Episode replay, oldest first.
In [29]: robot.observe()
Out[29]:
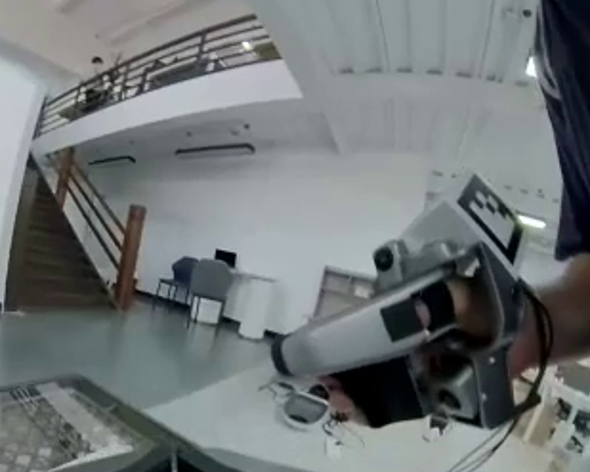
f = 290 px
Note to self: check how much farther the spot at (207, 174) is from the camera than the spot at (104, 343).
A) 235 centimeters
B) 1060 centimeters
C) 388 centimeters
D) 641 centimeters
A
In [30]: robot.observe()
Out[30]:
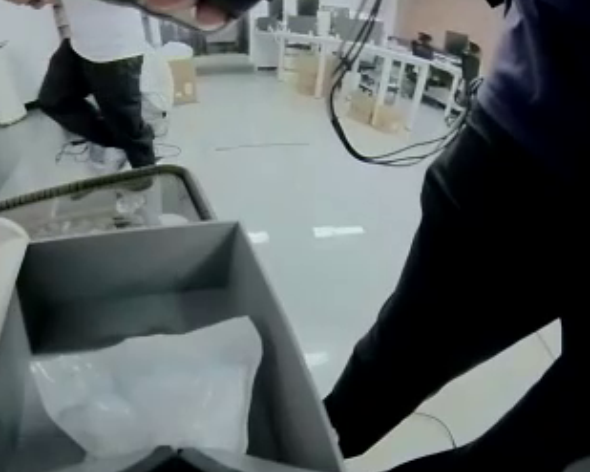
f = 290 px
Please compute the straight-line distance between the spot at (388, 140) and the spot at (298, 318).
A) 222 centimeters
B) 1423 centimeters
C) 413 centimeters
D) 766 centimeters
A
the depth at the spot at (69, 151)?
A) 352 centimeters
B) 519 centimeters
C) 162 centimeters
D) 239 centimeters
C
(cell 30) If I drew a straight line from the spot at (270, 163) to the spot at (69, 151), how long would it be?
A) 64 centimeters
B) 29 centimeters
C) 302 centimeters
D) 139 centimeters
D
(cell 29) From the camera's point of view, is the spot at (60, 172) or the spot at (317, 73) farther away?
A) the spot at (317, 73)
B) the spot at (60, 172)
B
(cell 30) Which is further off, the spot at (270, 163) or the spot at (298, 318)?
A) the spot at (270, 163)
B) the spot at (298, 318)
A
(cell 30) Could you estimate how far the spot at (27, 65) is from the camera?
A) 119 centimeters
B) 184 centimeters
B
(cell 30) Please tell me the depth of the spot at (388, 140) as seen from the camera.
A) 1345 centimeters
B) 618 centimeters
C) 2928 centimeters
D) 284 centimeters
D
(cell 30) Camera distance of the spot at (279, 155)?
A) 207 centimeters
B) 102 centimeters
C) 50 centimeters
A
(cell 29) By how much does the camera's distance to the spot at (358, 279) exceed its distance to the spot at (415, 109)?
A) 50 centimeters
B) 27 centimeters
A
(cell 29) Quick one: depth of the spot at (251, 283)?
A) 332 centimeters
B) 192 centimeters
A
